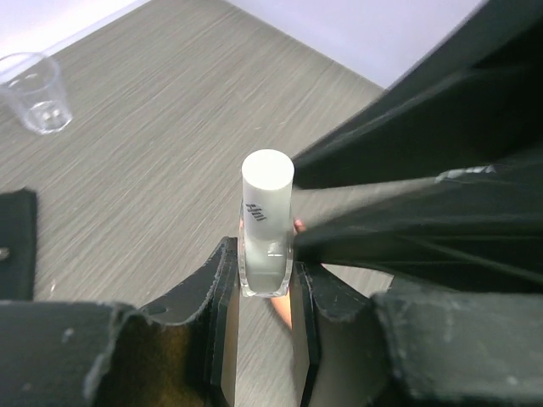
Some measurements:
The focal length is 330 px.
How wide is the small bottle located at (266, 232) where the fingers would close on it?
1.7 cm
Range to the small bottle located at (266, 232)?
10.7 cm
